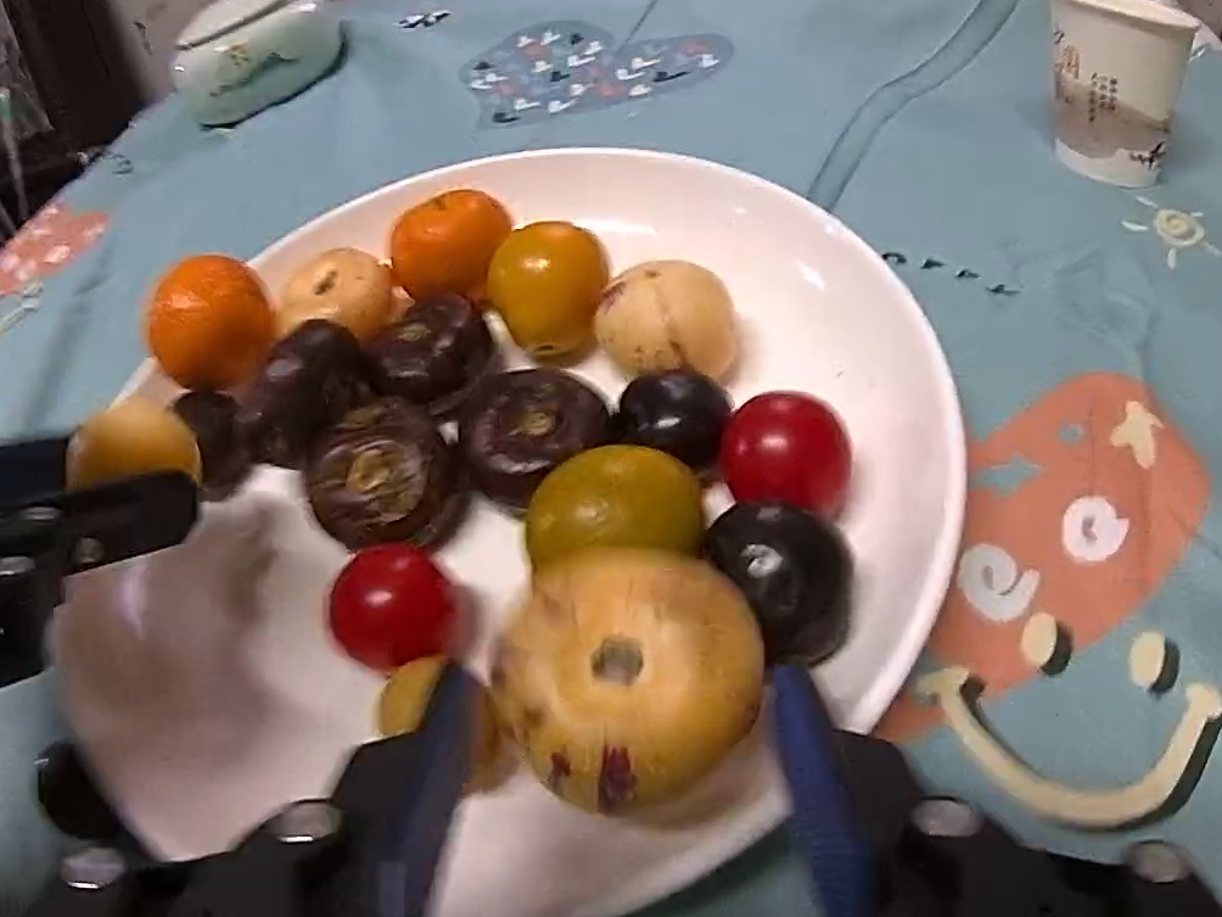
**Question:** Suppose a bug flipped the camera feed horizontally. Would the big speckled yellow fruit at (627, 678) then show up to the left or right of the small yellow fruit at (134, 436)?
**Answer:** Left.

**Question:** Turn this photo 90° to the right: does the small yellow fruit at (134, 436) end up above or below the paper cup?
**Answer:** Above.

**Question:** Does a band rising from the image's bottom edge touch the small yellow fruit at (134, 436) before it touches the paper cup?
**Answer:** Yes.

**Question:** If the paper cup gets picked up only if it is not farther from the camera than the big speckled yellow fruit at (627, 678), does the paper cup get picked up?
**Answer:** No.

**Question:** Treated as a south-up map, would the big speckled yellow fruit at (627, 678) lie to the south of the small yellow fruit at (134, 436)?
**Answer:** No.

**Question:** Someone named the side of the paper cup that the big speckled yellow fruit at (627, 678) is on and got it wrong. Which side did they name, right or left?
**Answer:** Right.

